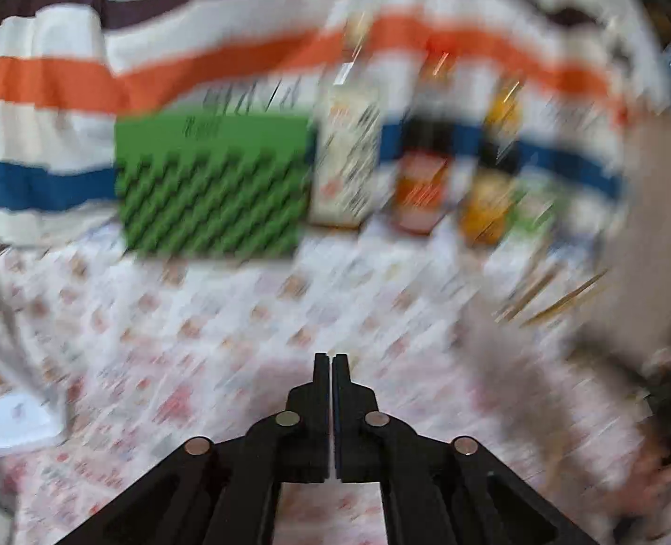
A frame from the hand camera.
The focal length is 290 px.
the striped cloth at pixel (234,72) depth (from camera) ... 26 cm.
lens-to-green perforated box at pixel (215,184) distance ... 21 cm.
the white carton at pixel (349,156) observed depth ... 27 cm.
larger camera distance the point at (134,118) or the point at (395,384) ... The point at (395,384).
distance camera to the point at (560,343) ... 44 cm.
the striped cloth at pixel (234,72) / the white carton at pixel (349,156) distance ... 18 cm.
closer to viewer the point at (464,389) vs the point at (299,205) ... The point at (299,205).
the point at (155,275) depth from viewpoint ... 26 cm.
